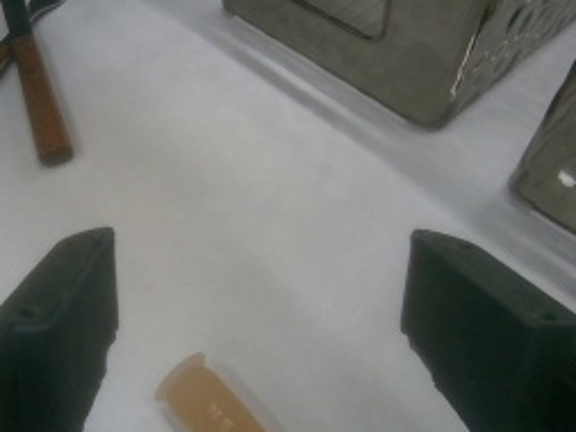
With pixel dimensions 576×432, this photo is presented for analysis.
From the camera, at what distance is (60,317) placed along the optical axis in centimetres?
6.5

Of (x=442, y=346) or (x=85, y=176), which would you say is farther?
(x=85, y=176)

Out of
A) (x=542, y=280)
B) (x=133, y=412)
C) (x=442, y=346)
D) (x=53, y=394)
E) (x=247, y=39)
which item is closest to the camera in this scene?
(x=53, y=394)

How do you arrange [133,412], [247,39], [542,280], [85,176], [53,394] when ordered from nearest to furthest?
[53,394] < [133,412] < [542,280] < [85,176] < [247,39]

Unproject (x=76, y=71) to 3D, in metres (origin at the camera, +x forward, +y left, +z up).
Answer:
(0.261, 0.117, 0.080)

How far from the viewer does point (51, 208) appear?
208 mm

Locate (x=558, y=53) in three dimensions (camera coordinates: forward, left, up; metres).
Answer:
(0.264, -0.130, 0.079)

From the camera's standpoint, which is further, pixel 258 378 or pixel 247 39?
pixel 247 39

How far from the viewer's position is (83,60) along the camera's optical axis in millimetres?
266

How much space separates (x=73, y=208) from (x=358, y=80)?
0.14 m

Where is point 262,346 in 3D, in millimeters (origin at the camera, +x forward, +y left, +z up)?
(175, 9, -47)

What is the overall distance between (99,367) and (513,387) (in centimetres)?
6.5

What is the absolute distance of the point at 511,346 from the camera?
0.242 ft

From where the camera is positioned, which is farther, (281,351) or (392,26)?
(392,26)

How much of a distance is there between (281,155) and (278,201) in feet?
0.08

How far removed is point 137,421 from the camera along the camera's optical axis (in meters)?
0.16

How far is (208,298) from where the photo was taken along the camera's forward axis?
185 millimetres

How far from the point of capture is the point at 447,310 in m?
0.09

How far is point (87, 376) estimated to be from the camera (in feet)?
0.25

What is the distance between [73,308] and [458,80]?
0.18 m

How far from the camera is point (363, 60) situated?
0.23 m

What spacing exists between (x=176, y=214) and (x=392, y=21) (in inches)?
4.60

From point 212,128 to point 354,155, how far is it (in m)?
0.07
